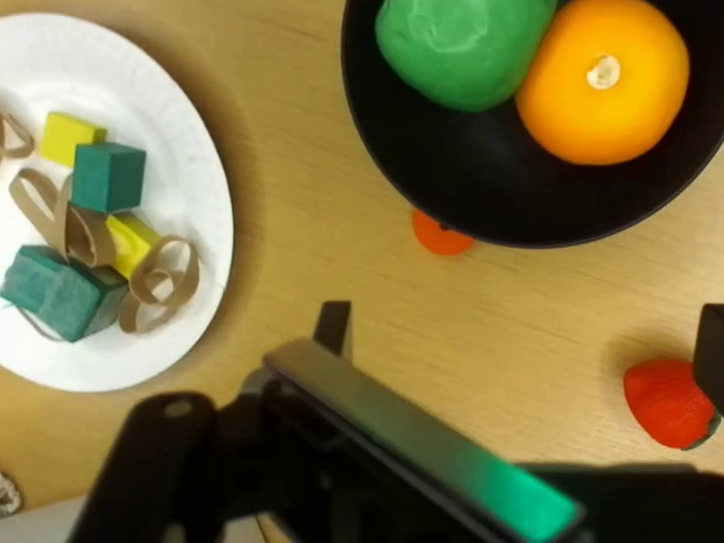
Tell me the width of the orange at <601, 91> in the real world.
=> about 6.6 cm
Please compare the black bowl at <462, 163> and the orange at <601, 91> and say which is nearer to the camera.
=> the orange
